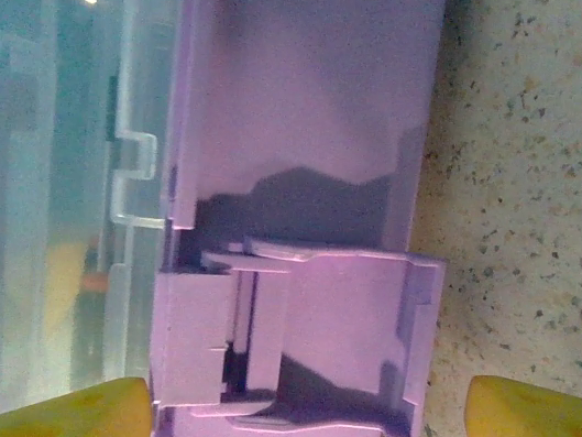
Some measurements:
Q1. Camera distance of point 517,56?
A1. 12.0 cm

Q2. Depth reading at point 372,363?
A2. 10.2 cm

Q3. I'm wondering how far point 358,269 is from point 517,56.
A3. 7.6 cm

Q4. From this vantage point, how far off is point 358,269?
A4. 10.1 cm

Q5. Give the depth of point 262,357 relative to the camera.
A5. 8.9 cm

